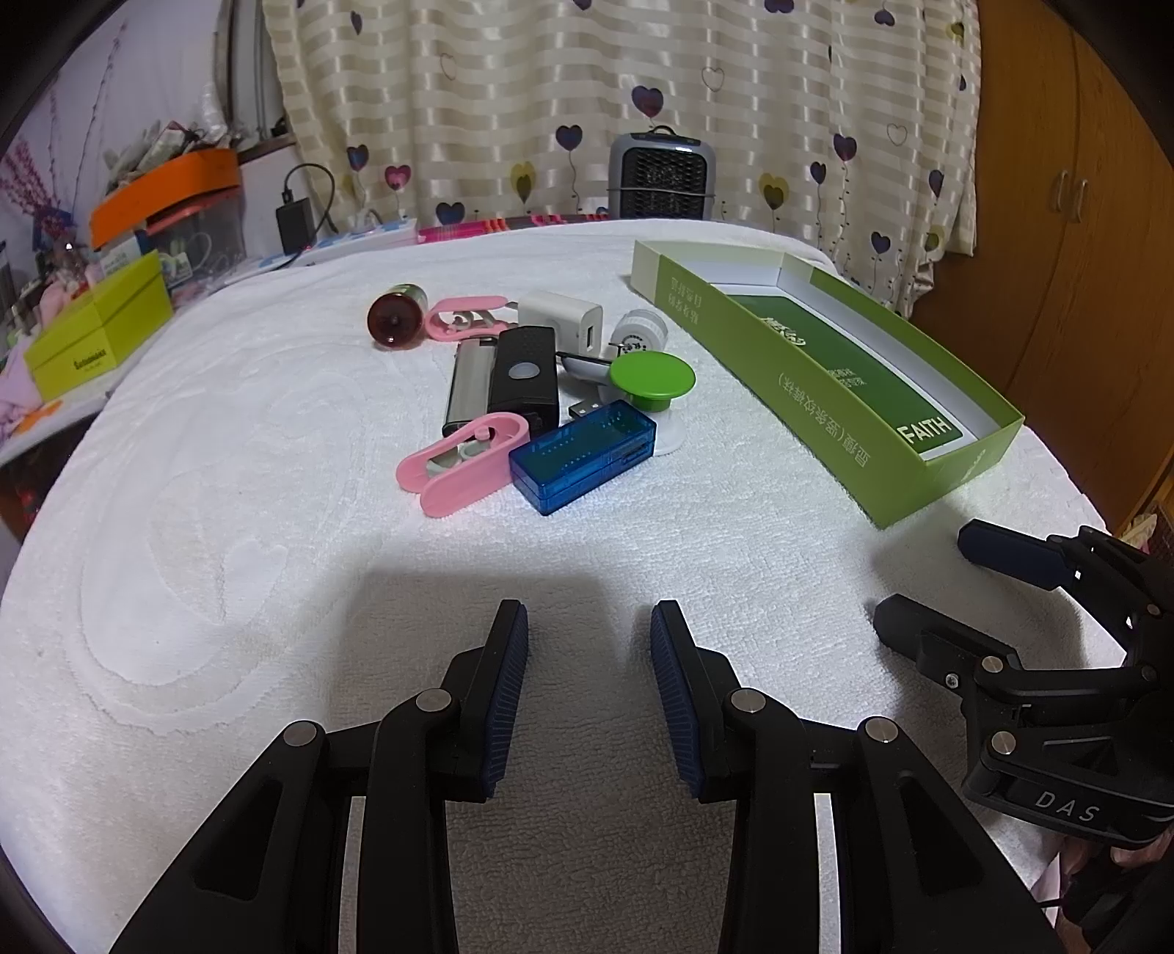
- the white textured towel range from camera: 0.126 m.
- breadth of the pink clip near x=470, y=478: 0.025 m.
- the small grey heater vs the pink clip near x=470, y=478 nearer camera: The pink clip.
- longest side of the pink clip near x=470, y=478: 0.044 m.
